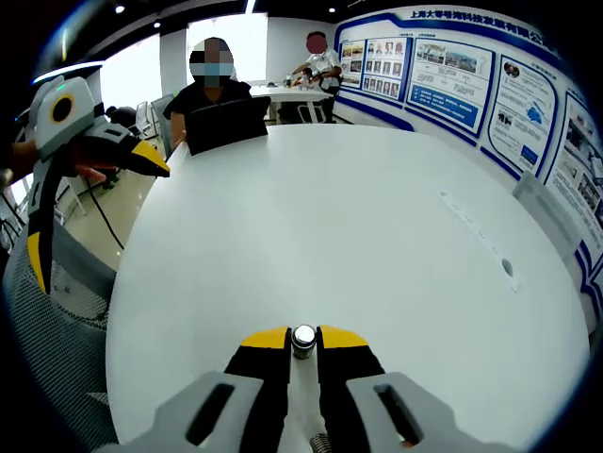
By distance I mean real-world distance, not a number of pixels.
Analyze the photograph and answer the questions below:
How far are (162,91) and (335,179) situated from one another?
15.923 ft

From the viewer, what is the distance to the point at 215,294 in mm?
179

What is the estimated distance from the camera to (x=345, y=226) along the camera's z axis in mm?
260

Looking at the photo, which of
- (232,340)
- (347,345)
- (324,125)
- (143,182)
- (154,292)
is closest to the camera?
(347,345)

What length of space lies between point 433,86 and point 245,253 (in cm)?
269.3

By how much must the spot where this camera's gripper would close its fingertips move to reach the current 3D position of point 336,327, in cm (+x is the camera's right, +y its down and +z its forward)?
(2.5, 2.2, 3.8)

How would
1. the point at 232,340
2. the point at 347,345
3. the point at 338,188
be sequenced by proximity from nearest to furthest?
the point at 347,345 < the point at 232,340 < the point at 338,188

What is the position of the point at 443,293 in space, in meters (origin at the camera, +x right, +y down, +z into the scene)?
(0.165, 0.070, 0.188)

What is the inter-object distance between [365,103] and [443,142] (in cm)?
283.0

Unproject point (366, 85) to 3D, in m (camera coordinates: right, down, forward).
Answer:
(1.078, -2.573, 2.621)

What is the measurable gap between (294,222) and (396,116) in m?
2.974

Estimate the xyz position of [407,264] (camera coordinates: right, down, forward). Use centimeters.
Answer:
(12.5, 3.7, 21.7)

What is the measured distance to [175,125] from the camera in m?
0.632

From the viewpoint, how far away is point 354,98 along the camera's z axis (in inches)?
121.53

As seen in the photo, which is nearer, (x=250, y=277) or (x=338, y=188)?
(x=250, y=277)

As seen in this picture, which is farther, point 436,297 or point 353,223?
point 353,223

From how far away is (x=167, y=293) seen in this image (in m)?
0.172

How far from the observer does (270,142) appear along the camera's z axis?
1.567 ft

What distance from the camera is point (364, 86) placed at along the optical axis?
2696 mm

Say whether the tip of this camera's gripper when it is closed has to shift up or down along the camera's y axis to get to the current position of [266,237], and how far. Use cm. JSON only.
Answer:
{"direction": "up", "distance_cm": 5.8}

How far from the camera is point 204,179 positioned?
335 millimetres

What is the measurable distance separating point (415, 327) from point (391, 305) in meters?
0.037

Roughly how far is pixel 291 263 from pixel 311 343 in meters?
0.111

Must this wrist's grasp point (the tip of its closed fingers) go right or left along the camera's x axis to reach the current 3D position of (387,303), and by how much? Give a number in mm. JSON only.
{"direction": "right", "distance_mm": 80}

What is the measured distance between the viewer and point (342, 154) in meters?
0.436

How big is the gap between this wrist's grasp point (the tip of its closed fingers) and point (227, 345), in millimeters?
82

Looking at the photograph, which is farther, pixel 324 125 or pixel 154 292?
pixel 324 125
